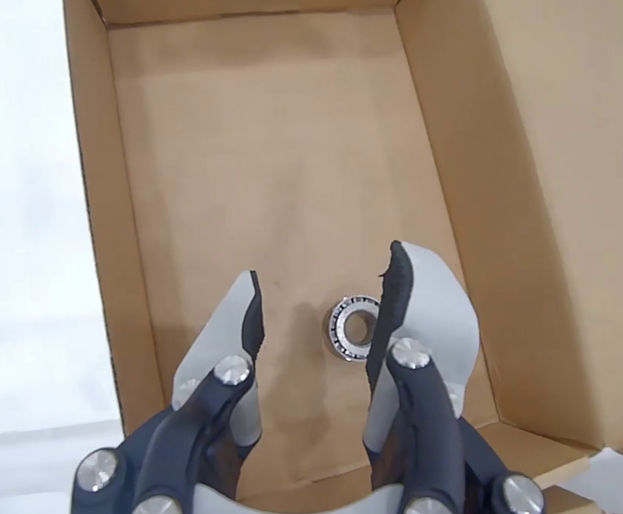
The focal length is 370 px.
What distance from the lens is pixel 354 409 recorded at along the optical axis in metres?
0.21

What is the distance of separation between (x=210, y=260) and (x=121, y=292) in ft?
0.19

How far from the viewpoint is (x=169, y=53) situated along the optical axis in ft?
0.77

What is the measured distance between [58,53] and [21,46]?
24mm

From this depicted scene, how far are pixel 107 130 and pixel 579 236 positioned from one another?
0.25m

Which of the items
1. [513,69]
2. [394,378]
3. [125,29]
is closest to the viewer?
[394,378]

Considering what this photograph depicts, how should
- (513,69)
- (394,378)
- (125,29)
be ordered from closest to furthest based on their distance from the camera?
(394,378) < (513,69) < (125,29)

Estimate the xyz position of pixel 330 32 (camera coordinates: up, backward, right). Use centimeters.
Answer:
(15.4, -25.5, 1.2)

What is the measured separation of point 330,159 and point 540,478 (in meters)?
0.21

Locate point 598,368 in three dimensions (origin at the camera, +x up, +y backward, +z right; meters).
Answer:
(-0.055, -0.171, 0.141)

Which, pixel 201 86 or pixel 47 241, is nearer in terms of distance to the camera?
pixel 47 241

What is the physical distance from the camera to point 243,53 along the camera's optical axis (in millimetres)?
242

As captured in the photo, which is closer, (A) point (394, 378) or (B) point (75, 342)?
(A) point (394, 378)

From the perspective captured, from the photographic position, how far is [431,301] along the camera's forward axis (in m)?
0.10

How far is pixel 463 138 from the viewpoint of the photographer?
226mm

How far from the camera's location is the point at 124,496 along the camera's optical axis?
6.5cm

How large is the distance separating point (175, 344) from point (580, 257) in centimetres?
22.0

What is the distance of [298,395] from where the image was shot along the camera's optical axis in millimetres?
209

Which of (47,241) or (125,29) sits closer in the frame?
(47,241)

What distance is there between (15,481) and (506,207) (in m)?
0.31

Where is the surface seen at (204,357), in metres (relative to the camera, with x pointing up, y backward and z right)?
(-0.026, -0.093, -0.028)

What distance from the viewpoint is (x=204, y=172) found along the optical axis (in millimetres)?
224

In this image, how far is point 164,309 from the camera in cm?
20.6
